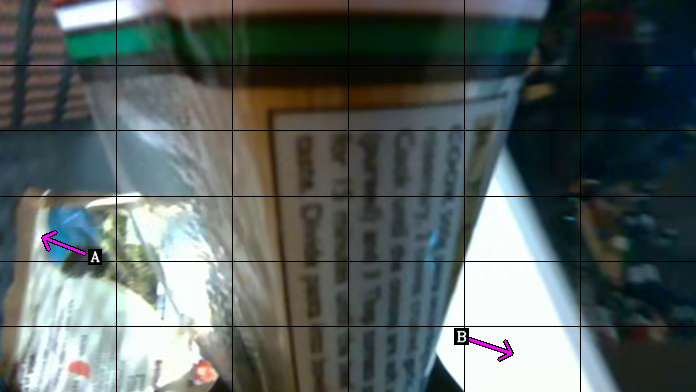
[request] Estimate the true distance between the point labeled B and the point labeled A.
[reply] 20 inches.
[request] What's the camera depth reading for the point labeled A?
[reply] 14 inches.
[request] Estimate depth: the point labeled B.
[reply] 17 inches.
